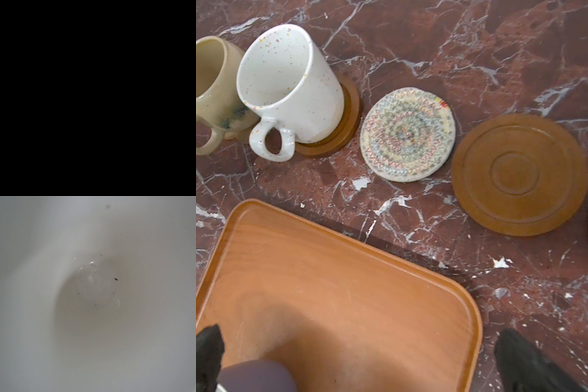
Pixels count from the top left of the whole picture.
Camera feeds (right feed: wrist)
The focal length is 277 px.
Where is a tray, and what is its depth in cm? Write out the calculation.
Pixel: (333, 275)
Endpoints: (201, 280), (468, 390)
Size in pixels = √((468 - 201)² + (390 - 280)²) = 289 px
Physical size ≈ 31.3 cm
Distance = focal length × physical size / size in pixels = 277 × 31.3 / 289 = 30.0 cm
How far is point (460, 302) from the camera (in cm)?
24.6
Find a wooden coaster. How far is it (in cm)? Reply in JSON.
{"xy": [520, 176], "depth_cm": 25.4}
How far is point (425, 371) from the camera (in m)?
0.242
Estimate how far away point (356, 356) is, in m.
0.266
